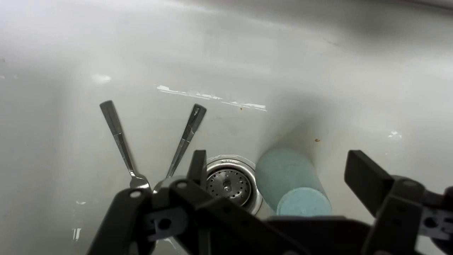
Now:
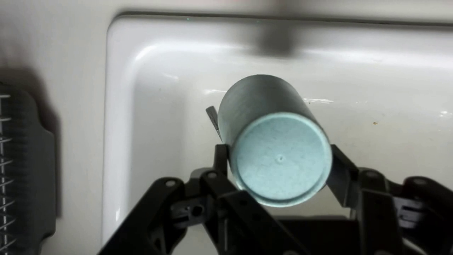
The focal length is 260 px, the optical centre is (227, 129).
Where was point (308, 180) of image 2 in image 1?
moved
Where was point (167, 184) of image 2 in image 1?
on the gripper
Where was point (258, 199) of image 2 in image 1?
moved
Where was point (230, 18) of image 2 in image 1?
out of view
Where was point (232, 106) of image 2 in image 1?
moved
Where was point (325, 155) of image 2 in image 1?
moved
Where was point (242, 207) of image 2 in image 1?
on the gripper
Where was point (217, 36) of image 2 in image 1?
out of view
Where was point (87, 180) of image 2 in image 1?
out of view
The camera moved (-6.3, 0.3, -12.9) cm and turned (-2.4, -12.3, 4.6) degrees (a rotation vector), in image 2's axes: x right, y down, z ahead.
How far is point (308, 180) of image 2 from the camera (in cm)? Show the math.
Same point in image 1: it moved, so can't triangulate
Estimated depth ~ 15.2 cm
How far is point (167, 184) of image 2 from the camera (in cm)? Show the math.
Same point in image 1: it moves with the camera, so can't triangulate
Estimated depth ~ 11.4 cm
